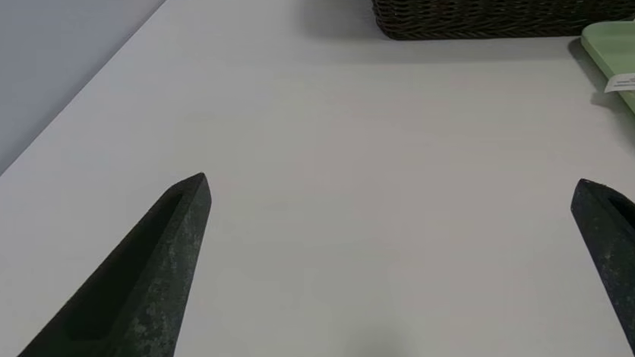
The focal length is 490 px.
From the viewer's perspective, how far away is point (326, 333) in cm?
21.1

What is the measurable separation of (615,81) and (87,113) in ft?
1.290

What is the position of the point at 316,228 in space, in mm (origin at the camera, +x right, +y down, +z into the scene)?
(0, 27, 265)

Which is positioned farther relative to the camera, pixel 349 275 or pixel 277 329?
pixel 349 275

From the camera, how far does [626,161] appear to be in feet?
0.941

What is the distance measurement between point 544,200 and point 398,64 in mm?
196

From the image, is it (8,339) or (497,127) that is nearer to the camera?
(8,339)

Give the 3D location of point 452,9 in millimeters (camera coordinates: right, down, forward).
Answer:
(118, -146, 425)

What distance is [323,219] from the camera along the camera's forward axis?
0.270 m

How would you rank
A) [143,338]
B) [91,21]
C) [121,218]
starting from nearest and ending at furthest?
[143,338]
[121,218]
[91,21]

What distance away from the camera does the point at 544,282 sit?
221mm

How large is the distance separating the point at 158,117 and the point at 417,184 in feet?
0.670

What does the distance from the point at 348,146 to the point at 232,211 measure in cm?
9.0

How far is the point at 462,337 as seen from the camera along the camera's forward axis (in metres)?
0.202

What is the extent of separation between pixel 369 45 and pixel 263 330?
0.310 meters

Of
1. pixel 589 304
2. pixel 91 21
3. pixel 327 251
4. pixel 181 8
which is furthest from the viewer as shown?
pixel 181 8

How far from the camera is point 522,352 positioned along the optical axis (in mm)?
194

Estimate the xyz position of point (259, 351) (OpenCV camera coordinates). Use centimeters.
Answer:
(-2.4, 7.4, 20.8)

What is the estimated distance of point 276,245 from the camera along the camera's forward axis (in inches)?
10.13

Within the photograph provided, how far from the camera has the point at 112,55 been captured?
0.485 m

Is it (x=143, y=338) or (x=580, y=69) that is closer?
(x=143, y=338)

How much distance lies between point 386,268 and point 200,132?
0.182 m

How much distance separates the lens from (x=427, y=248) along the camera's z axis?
246 mm
